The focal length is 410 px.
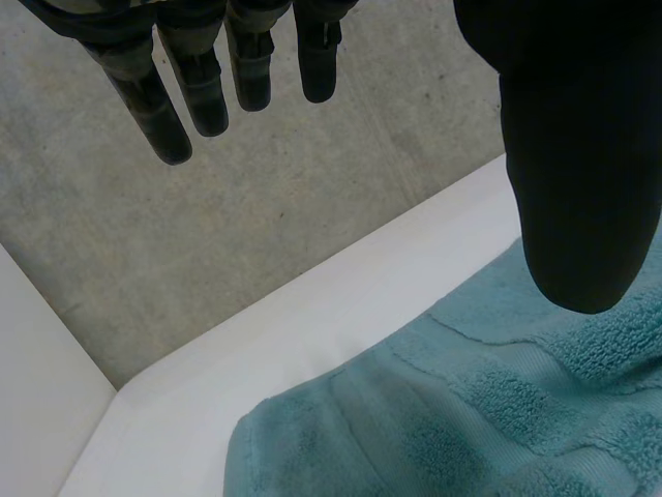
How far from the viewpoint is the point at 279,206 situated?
0.644 meters

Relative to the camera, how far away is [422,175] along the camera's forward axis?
0.691m

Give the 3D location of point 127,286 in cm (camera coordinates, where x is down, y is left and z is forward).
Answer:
(5.2, 30.9, 61.2)

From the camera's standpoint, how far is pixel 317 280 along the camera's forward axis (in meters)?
0.610

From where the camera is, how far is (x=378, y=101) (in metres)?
0.655

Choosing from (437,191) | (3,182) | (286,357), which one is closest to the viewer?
(286,357)

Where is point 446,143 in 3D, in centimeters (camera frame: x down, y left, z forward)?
(-18.5, -19.5, 69.2)

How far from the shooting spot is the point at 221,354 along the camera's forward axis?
521mm

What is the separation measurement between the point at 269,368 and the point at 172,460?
12.1cm

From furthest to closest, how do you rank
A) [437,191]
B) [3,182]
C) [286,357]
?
[437,191] → [3,182] → [286,357]

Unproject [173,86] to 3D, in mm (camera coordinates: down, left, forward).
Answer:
(-238, 228, 581)

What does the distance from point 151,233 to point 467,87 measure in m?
0.565

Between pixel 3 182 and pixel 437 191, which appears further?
pixel 437 191

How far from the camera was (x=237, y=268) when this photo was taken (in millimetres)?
644

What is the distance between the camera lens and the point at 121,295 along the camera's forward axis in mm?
611

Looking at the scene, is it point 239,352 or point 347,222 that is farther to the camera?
point 347,222

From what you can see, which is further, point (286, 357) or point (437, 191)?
point (437, 191)

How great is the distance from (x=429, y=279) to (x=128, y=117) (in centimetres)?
47.4

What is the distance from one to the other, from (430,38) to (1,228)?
0.705 meters

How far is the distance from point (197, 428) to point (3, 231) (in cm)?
42.8

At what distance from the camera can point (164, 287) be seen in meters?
0.623

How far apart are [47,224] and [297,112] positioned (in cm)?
39.9

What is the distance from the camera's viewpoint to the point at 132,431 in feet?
1.459
